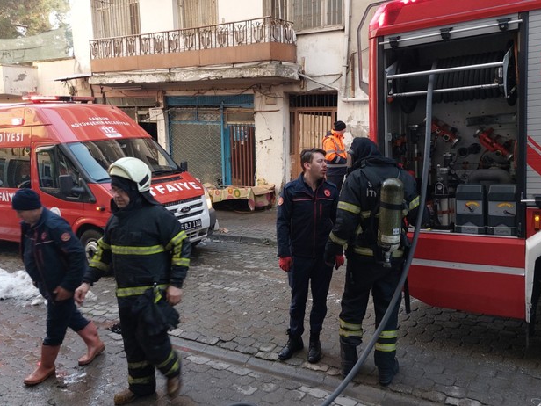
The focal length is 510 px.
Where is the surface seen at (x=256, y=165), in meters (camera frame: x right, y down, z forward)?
(-0.36, -0.94, 12.76)

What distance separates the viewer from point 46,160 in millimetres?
7712

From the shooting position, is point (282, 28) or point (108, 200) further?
point (282, 28)

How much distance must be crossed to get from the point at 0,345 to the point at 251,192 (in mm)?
7135

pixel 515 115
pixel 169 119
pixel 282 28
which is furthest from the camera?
pixel 169 119

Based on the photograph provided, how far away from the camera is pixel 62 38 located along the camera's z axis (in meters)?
17.0

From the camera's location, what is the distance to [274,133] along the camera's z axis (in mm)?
12211

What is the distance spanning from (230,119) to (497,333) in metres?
9.58

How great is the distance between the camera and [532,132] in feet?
12.5

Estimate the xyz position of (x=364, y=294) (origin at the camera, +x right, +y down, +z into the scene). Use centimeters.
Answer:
(75, 73, 403)

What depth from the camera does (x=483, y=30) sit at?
3.96 m

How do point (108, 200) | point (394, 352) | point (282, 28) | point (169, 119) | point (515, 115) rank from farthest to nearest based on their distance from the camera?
point (169, 119) → point (282, 28) → point (108, 200) → point (515, 115) → point (394, 352)

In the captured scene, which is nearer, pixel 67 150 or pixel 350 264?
pixel 350 264

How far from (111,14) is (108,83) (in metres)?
2.47

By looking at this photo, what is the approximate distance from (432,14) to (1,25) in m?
25.6

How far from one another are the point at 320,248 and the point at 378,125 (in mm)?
1251

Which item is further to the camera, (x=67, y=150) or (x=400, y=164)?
(x=67, y=150)

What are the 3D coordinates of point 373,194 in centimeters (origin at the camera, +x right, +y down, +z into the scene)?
(79, -6, 386)

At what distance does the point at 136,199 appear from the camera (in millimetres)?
3598

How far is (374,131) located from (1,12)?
25874 mm

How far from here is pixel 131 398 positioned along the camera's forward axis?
156 inches

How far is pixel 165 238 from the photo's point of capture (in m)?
3.60

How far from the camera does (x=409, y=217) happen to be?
412 centimetres
